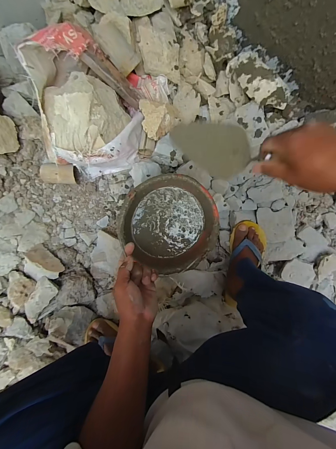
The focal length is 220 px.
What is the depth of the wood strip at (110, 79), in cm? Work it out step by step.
Edges: (84, 51), (139, 103)
Actual size ≈ 21.0 cm
Size in the image = √((139 − 84)² + (103 − 51)²) = 76 px
Distance from the camera = focal length × actual size ÷ size in the image = 220 × 21.0 ÷ 76 = 60.8 cm
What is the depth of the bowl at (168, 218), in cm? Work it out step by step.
Edges: (117, 224), (219, 224)
Actual size ≈ 25.5 cm
Size in the image = 219 − 117 = 102 px
Distance from the camera = focal length × actual size ÷ size in the image = 220 × 25.5 ÷ 102 = 55.0 cm
